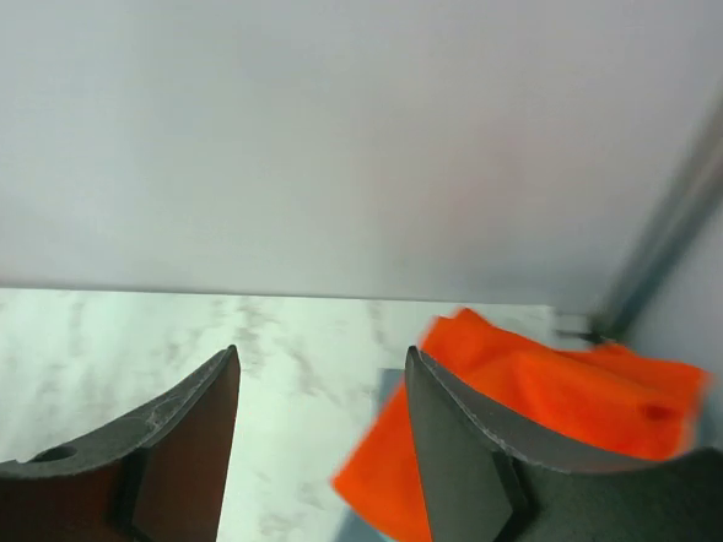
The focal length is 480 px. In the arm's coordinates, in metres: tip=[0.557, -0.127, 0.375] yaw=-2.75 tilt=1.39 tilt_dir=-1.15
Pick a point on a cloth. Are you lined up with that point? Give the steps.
Cloth: pixel (620, 401)
Spot straight below the gripper: (381, 485)
Error right in the image ≈ 0.152 m
Error up in the image ≈ 0.031 m
Image right, in the arm's axes = (cos(yaw), sin(yaw)) = (cos(-2.75), sin(-2.75)) = (-0.924, -0.382)
Image up, in the arm's axes = (-sin(yaw), cos(yaw)) = (0.382, -0.924)
Move = error right * image right + error up * image up = 0.152 * (-0.924, -0.382) + 0.031 * (0.382, -0.924) = (-0.129, -0.087) m
Target = tip + move = (0.557, -0.127) + (-0.129, -0.087) = (0.428, -0.214) m
Length of the move = sqrt((-0.129)^2 + (-0.087)^2) = 0.156 m
Lined up (within 0.02 m)? 0.156 >= 0.02, so no
